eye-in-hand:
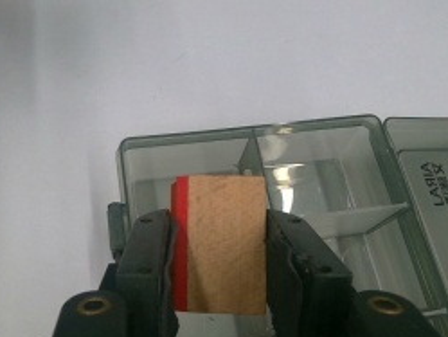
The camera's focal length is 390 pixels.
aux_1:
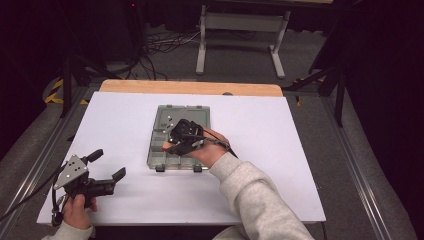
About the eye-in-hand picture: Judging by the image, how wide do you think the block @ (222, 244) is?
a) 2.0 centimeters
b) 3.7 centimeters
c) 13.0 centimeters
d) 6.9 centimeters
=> a
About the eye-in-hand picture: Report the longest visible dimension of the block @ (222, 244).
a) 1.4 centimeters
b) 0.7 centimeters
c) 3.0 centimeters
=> c
